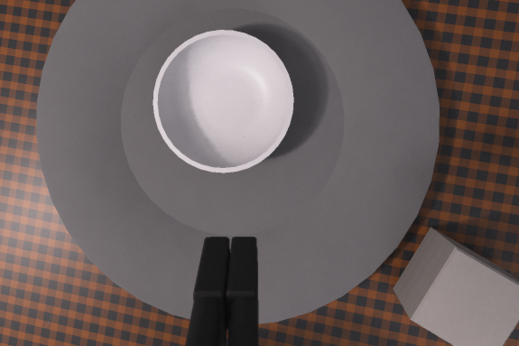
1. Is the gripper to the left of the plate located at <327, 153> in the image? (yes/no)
yes
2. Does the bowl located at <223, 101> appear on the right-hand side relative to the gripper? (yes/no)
no
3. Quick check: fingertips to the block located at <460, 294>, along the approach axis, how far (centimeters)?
6.6cm
